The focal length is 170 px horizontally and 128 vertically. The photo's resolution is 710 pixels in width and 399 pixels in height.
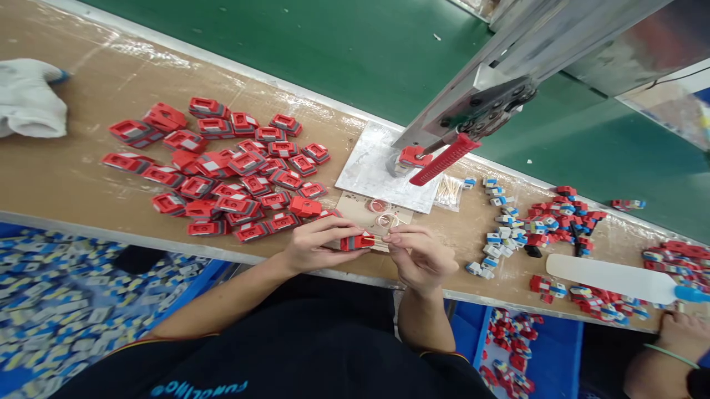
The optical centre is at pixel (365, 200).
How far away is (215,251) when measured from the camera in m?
0.27

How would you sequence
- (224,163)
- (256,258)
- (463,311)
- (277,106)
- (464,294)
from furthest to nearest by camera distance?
(463,311) → (464,294) → (277,106) → (256,258) → (224,163)

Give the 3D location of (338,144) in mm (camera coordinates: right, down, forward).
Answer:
(-52, -145, 338)

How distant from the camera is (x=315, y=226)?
229 mm

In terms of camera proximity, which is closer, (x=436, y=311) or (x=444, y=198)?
(x=436, y=311)

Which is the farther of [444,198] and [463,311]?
[463,311]

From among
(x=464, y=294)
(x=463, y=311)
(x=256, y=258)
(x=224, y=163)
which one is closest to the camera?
(x=224, y=163)

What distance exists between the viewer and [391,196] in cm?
33.2

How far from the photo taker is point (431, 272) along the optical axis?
0.644ft

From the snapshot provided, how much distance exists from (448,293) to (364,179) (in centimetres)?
35.6

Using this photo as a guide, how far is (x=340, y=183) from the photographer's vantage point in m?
0.32

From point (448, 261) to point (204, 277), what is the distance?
451 mm

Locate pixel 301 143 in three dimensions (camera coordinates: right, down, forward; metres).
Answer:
(-0.117, -0.140, 0.323)

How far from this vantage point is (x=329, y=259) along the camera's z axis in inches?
8.98

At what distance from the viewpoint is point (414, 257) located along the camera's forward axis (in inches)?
8.32

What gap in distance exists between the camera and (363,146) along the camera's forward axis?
0.34 metres

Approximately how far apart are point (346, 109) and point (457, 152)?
0.945ft

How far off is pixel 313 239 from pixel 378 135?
0.934 feet

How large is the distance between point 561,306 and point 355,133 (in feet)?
2.42

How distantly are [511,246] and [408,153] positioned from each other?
36.8cm

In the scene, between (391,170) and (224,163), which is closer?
(224,163)

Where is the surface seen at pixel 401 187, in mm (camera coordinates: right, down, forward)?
(73, -35, 340)

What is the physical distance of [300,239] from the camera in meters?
0.21
